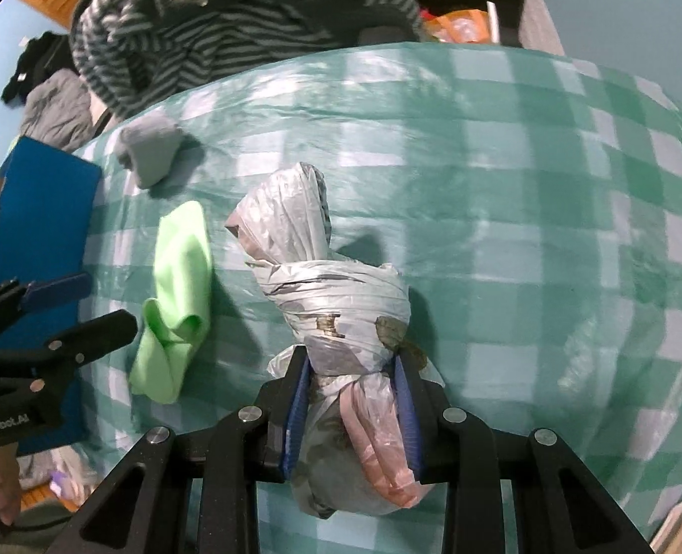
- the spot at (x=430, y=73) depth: 15.3 centimeters
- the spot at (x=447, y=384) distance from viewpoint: 13.6 centimeters
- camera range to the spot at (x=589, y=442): 10.5 centimeters
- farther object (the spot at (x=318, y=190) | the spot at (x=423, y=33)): the spot at (x=423, y=33)
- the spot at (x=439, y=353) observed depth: 13.9 centimeters
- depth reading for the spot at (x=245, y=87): 19.2 centimeters
